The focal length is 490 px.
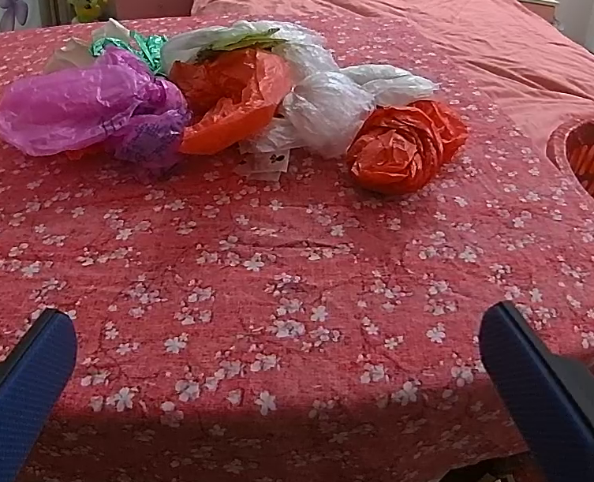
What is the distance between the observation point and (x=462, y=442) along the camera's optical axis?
0.240 meters

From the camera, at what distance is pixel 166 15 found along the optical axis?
80.53 inches

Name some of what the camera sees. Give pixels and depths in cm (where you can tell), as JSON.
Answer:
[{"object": "purple bag", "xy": [76, 111], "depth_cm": 31.3}, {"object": "clear white bag", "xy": [337, 99]}, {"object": "orange bag", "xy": [238, 99]}]

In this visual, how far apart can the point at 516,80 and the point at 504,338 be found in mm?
1315

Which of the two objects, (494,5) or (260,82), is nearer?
(260,82)

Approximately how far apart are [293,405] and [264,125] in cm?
18.1

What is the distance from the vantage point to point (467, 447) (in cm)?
24.4

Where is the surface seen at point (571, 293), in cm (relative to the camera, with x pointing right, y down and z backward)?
(16.3, 3.6, -25.7)

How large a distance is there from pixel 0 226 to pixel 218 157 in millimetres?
160

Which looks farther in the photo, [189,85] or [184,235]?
[189,85]

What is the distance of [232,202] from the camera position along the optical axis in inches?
12.11

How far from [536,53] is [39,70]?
1.514 metres

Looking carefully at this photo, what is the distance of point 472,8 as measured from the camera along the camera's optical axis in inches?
69.28

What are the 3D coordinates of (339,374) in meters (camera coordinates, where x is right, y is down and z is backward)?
(0.020, 0.061, -0.217)

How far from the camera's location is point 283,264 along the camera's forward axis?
26.9cm

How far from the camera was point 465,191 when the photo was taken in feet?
1.096

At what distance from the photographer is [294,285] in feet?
0.848

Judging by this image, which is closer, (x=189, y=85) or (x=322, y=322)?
(x=322, y=322)
